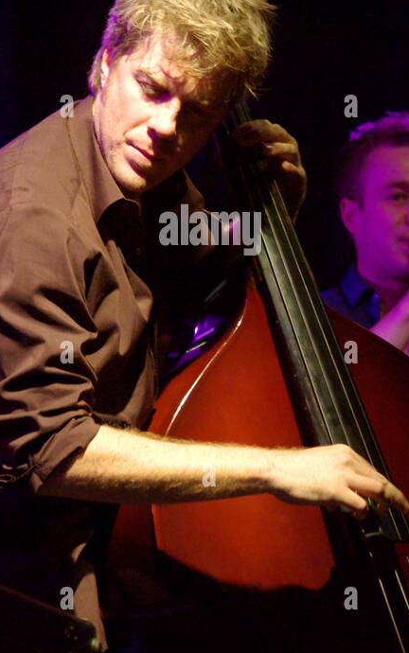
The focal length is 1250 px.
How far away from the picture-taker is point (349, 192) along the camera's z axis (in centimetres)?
387

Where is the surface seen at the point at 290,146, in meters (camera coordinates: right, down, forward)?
(0.19, -0.39, 2.70)

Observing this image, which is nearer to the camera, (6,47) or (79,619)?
(79,619)

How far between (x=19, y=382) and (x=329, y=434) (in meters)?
0.61

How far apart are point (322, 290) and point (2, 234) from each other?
2416mm

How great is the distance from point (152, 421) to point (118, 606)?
336mm

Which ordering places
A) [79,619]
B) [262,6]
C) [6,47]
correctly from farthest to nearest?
[6,47], [262,6], [79,619]

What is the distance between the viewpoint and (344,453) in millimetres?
2207

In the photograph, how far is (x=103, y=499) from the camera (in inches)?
83.2

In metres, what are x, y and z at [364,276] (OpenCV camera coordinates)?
(0.48, -0.15, 3.78)

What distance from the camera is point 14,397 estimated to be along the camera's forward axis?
6.82ft

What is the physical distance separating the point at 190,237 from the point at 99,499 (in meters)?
0.75

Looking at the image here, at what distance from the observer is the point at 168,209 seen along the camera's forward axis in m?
2.70

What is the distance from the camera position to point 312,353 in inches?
94.6

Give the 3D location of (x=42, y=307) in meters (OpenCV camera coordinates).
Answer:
(-0.27, -0.03, 2.11)

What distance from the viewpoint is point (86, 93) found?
4956mm

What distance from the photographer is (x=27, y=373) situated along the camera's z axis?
2077 millimetres

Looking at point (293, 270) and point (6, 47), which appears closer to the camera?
point (293, 270)

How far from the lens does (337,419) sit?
2358 millimetres

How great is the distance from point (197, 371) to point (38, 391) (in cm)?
38

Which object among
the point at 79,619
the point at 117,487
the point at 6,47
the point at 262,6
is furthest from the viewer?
the point at 6,47

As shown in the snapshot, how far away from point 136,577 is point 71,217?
652 millimetres

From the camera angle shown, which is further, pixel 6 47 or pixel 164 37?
pixel 6 47
